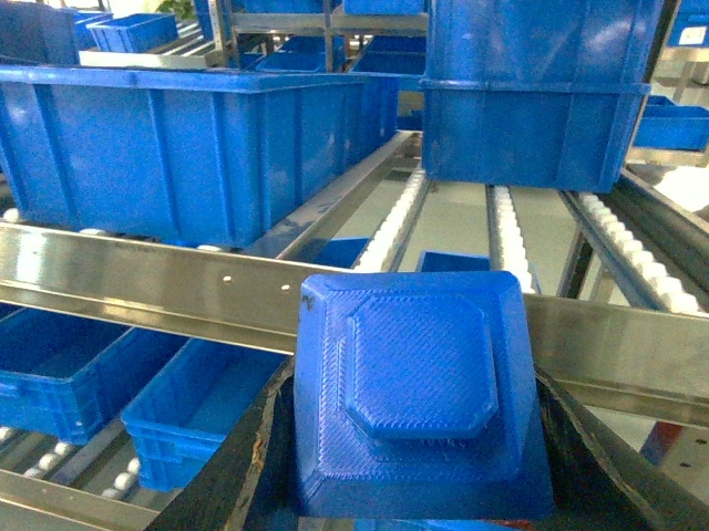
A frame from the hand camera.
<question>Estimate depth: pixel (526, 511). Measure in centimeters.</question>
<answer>7.0</answer>
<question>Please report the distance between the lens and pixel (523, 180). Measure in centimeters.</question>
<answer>77.5</answer>
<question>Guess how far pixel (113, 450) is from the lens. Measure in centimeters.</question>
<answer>86.3</answer>
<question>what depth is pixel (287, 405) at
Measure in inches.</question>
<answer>2.7</answer>
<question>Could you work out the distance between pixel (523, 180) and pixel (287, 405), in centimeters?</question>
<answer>78.5</answer>
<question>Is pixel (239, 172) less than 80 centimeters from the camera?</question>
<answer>Yes</answer>
